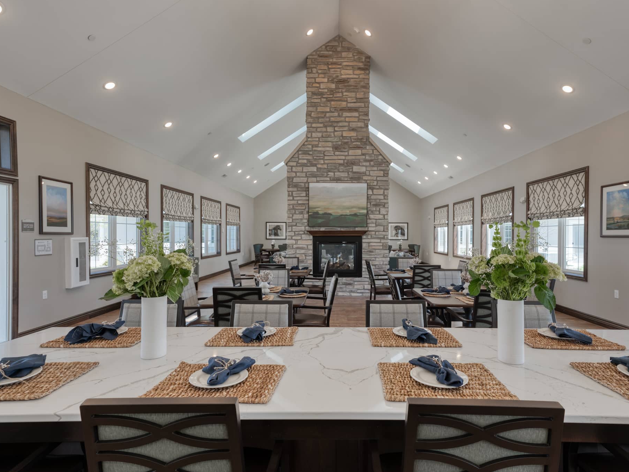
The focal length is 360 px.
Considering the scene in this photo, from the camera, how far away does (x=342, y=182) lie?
26.6 feet

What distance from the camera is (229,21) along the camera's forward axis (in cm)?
518

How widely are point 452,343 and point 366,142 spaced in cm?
683

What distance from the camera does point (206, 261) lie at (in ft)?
35.3

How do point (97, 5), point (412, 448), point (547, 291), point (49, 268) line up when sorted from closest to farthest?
point (412, 448) → point (547, 291) → point (97, 5) → point (49, 268)

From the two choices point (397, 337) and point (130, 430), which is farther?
point (397, 337)

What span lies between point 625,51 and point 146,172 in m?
7.55

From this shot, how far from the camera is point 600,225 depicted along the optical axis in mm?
4838

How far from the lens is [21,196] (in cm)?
450

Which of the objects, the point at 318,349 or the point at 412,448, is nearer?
the point at 412,448

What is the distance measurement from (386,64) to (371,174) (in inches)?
86.4

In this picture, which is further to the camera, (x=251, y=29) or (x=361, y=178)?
(x=361, y=178)

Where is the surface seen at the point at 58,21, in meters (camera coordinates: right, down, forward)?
(-2.49, -2.10, 3.81)

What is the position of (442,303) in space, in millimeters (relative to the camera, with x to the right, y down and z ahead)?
(1183, 619, 3257)

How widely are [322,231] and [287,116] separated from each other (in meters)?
3.83

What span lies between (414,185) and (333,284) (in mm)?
11779

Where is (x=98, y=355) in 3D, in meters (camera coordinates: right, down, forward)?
(-0.95, 0.53, 1.68)

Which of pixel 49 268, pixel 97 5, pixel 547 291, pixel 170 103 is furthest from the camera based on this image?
pixel 170 103

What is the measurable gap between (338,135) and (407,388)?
7374 millimetres

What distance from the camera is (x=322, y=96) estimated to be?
8.00 meters

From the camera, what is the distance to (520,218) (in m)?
6.94

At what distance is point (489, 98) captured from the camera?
223 inches

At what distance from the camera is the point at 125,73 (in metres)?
4.96
